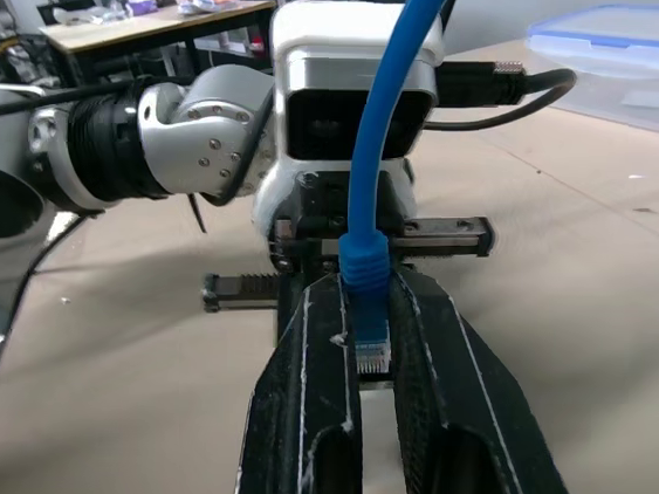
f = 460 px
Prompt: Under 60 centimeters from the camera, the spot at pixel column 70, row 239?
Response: Yep

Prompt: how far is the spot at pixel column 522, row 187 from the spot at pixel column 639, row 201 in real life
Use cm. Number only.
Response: 7.2

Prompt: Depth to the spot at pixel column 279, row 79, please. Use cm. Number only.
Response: 13.3

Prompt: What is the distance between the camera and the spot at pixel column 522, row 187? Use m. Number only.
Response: 0.332

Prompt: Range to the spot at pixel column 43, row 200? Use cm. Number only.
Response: 24.0

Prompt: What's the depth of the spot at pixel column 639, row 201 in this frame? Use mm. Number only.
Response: 296

